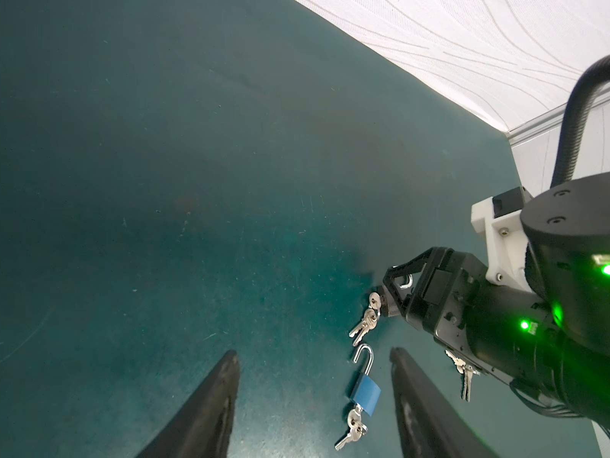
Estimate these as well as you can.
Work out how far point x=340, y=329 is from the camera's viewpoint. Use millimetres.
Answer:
255
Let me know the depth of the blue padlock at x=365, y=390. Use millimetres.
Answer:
241
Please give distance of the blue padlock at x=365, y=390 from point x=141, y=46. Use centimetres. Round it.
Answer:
35
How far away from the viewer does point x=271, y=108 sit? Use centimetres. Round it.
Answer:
28
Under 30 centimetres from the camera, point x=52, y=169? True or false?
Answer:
True
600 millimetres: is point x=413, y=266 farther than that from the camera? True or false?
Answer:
False
